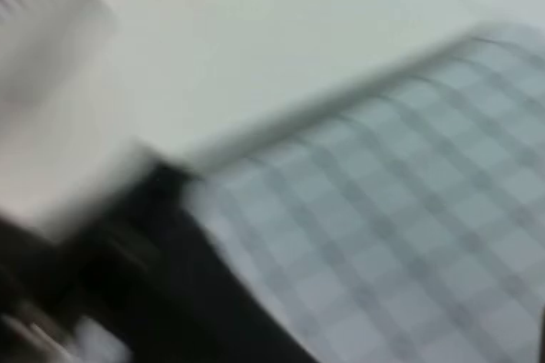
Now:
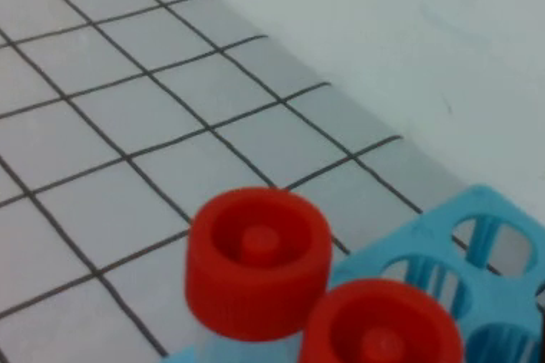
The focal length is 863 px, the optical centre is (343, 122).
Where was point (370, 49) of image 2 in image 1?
out of view
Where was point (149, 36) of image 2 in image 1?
out of view
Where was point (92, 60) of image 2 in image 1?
out of view
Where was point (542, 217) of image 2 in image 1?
out of view
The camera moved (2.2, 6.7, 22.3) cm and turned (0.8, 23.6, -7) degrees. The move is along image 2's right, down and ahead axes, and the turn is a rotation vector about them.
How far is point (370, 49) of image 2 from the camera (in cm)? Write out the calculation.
Match in image 1: out of view, so can't triangulate
Depth by eye ≈ 36.3 cm
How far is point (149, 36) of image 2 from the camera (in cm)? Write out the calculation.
Match in image 1: out of view, so can't triangulate
Depth by eye ≈ 40.2 cm
